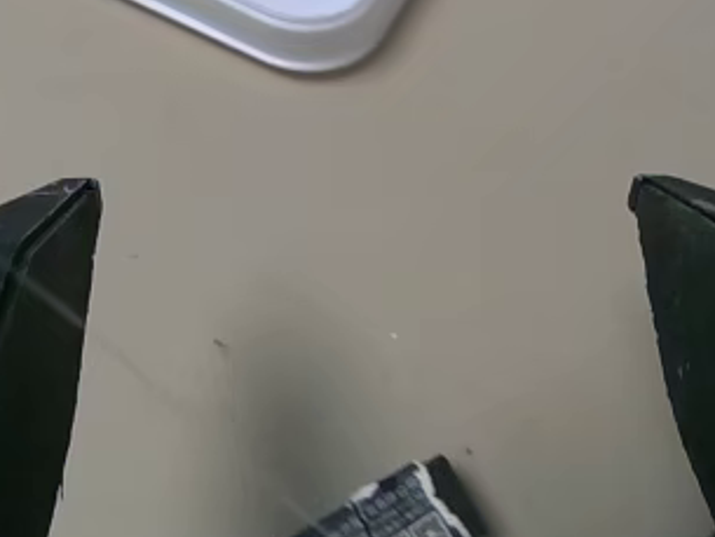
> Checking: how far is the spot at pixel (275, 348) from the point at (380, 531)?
1.5 inches
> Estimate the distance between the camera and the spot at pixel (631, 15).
7.7 inches
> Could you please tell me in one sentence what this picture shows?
It shows a plain beige-grey surface seen between two dark gripper fingers, with a black object with a worn printed label at the bottom edge and the rounded corner of a silvery-white object at the top.
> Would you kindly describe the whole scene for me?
Two dark gripper fingers come in from the left and right sides, open over a beige-grey surface with a few small specks on it. At the bottom edge, part of a black object with a torn, printed label is visible. At the top, the rounded corner of a silvery-white object comes into view.
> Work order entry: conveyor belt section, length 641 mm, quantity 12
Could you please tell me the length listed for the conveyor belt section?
641 mm
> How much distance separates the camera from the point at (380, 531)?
6.1 inches
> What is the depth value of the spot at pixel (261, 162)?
7.4 inches
